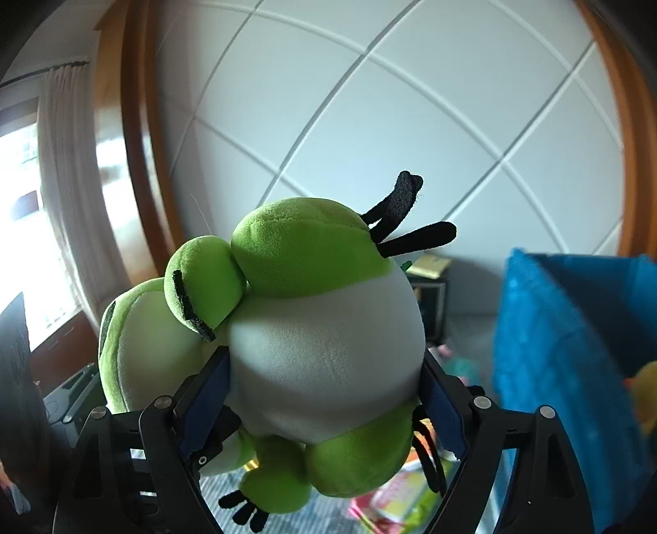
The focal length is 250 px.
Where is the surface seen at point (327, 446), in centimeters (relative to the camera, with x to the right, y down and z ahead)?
(0.2, 6.5, 8.4)

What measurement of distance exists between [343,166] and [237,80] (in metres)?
0.447

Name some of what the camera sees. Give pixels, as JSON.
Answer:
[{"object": "blue fabric container", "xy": [575, 349]}]

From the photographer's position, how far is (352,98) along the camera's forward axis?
0.507m

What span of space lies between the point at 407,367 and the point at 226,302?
0.240 ft

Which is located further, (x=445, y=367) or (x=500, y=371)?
(x=445, y=367)

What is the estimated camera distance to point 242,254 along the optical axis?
0.090 metres

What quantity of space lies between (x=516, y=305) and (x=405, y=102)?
19.91 inches

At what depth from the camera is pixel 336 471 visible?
0.081 meters

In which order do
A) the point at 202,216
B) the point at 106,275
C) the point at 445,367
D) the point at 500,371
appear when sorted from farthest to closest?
the point at 106,275
the point at 202,216
the point at 445,367
the point at 500,371

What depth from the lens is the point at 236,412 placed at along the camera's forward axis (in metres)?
0.101

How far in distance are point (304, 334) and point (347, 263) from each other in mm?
29

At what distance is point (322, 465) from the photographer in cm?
8.5

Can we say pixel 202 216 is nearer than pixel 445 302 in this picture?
No

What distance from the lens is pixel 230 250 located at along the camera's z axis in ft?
0.314

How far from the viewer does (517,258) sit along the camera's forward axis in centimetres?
29.6

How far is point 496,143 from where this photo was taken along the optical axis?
0.437 m

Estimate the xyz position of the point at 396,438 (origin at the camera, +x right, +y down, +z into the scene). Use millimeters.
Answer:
(29, 62, 84)
